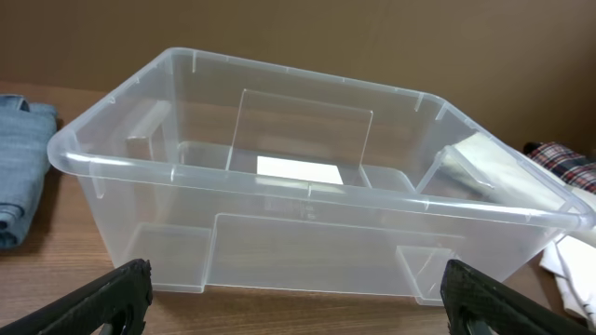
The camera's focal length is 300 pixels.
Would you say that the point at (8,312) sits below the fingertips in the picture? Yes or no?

Yes.

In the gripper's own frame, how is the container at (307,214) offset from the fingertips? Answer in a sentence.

The fingertips will meet the container at (307,214) after a gripper-frame move of 0.6 cm to the right, 4.6 cm down and 9.9 cm forward.

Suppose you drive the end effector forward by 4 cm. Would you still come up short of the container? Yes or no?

yes

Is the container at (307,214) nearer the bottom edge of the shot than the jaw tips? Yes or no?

No.

